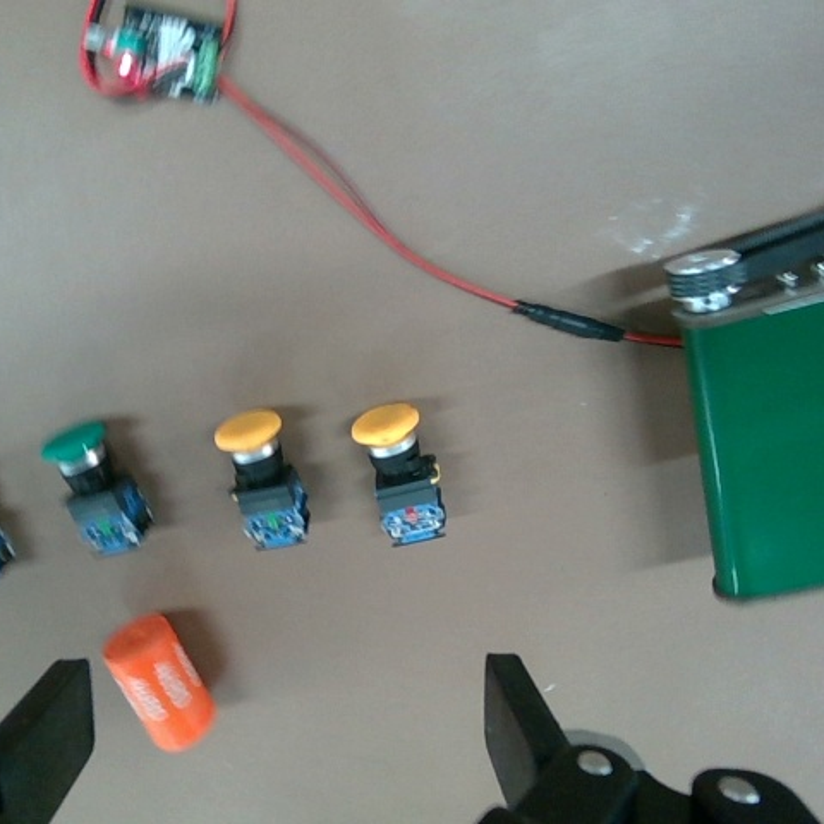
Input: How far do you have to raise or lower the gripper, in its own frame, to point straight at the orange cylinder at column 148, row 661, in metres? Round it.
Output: Go 0.12 metres down.
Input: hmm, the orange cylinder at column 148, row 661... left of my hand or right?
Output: Left, as far as I can tell.
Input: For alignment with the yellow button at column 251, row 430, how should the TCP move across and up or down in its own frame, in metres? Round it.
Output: It's 0.04 metres left and 0.04 metres up in the gripper's frame.
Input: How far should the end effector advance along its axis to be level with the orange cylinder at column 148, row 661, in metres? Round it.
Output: Approximately 0.25 metres.
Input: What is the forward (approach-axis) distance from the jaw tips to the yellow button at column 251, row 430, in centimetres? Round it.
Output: Still 21 centimetres.
